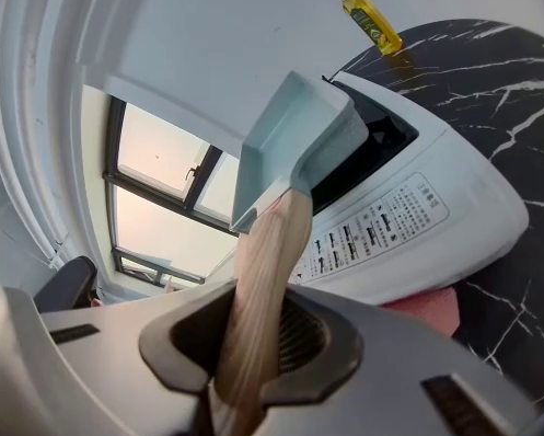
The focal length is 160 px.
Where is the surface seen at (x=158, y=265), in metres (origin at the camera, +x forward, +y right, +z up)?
(2.465, -1.935, -0.861)

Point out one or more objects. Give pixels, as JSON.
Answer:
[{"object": "stove", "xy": [425, 210]}, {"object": "pan", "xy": [300, 138]}]

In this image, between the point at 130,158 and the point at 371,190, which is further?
the point at 130,158

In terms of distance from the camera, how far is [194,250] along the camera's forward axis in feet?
7.072

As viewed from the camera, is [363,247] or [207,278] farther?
[207,278]

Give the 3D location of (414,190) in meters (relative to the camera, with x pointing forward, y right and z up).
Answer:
(0.093, 0.096, 0.017)

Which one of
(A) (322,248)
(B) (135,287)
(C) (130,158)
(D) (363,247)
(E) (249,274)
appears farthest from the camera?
(B) (135,287)

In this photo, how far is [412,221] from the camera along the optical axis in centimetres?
9.0

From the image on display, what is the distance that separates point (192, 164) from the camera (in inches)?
48.63

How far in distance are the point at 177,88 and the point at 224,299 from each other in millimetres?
946

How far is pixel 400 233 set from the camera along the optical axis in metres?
0.095

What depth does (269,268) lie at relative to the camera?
0.091 metres

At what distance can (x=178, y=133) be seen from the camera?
1014 millimetres

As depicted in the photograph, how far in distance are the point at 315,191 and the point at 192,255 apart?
2486mm

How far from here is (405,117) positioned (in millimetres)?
107

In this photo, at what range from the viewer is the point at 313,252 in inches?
6.07

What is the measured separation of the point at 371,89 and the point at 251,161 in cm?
19.2

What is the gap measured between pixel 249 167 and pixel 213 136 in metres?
0.711
